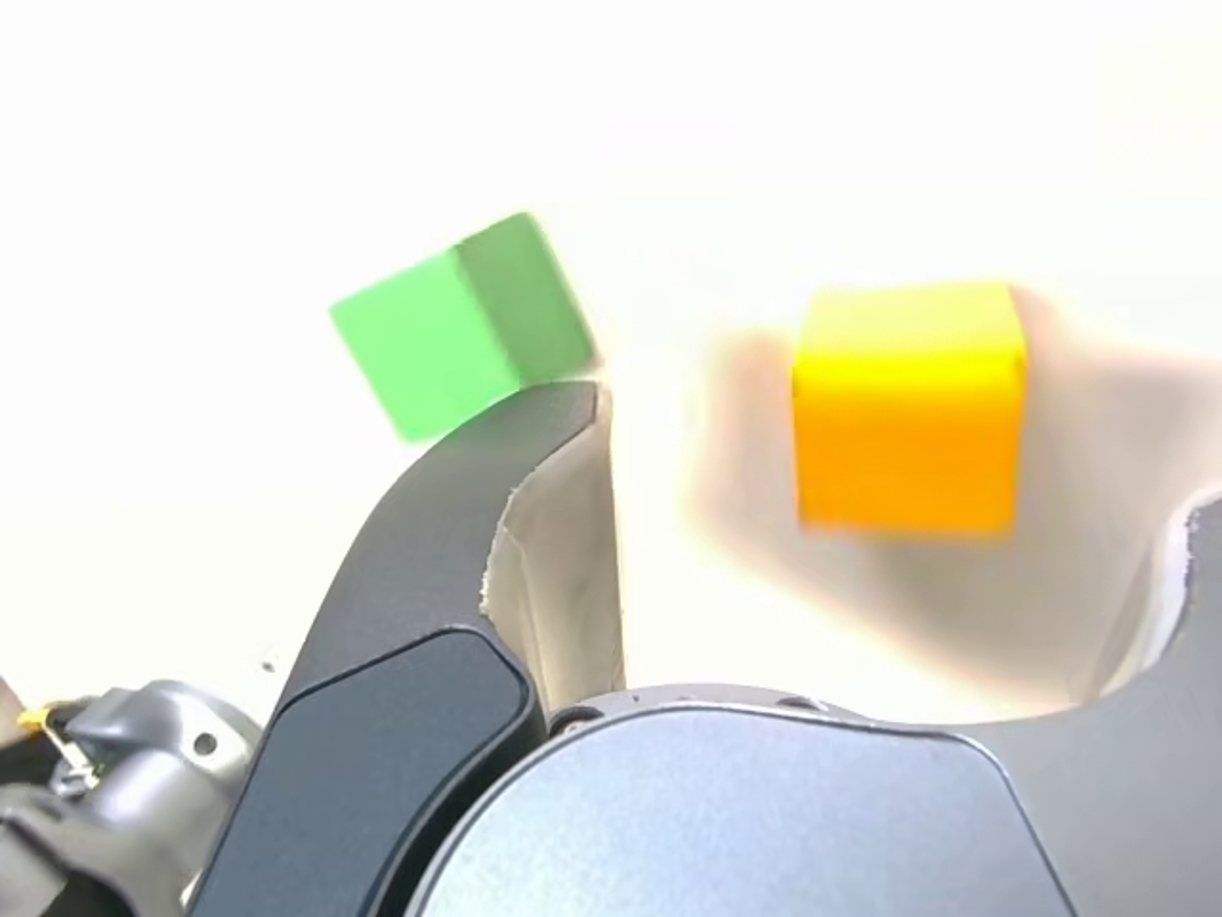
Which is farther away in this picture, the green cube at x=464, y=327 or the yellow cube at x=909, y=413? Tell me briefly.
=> Probably the green cube.
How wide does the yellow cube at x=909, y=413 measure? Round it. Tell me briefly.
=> About 0.04 meters.
